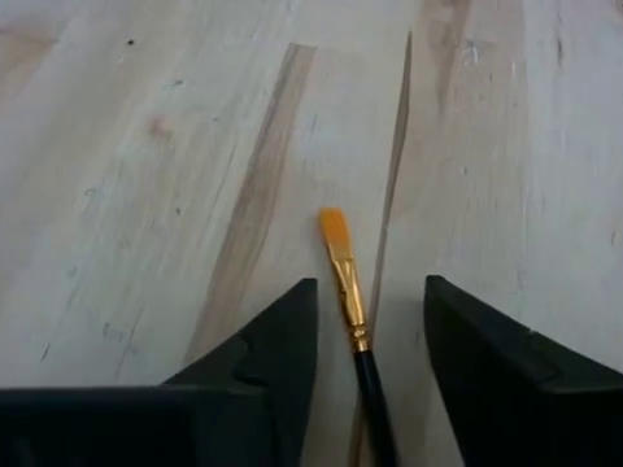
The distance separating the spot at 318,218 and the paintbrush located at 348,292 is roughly 2.1 cm.
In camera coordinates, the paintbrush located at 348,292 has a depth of 9.8 cm.
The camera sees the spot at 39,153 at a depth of 12.1 cm.
